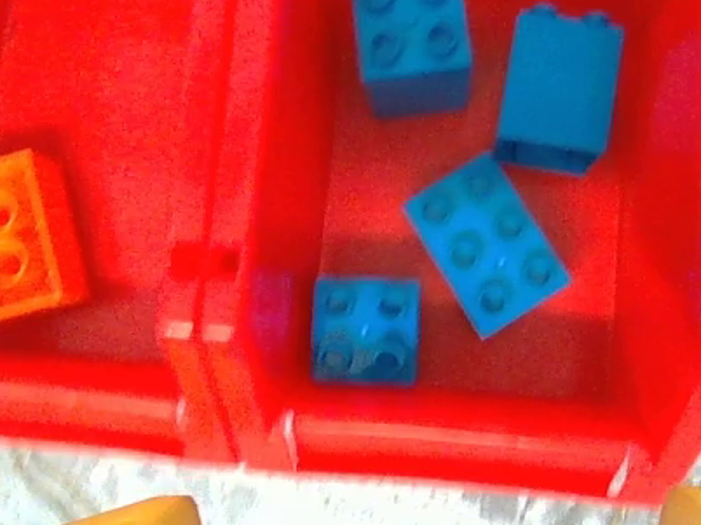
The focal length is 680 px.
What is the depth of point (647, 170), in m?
0.193
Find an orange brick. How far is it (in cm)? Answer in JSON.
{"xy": [9, 236], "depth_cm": 21.2}
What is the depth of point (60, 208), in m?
0.220
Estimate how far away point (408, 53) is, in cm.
19.3
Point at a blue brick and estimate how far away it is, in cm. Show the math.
Location: (501, 267)
Edges: (445, 178), (527, 310)
Size in the image = √((527 − 445)² + (310 − 178)²) = 155 px
Real size ≈ 4.7 cm
Distance = focal length × real size / size in the image = 680 × 4.7 / 155 = 20.6 cm
